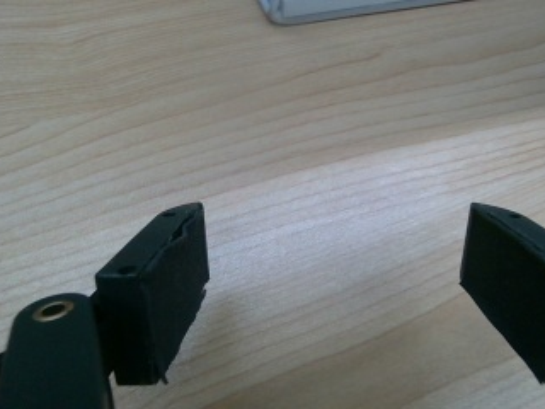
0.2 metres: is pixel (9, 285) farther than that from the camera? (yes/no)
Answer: No
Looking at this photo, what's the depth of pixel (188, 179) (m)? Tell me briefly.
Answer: Roughly 0.141 metres.
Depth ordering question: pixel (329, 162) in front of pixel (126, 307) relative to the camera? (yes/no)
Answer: No
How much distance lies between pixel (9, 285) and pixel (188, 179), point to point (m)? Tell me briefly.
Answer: Estimated: 0.064 metres.
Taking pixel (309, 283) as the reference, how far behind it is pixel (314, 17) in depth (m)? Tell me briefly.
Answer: About 0.069 metres.
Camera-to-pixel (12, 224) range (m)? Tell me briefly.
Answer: 0.131 metres.
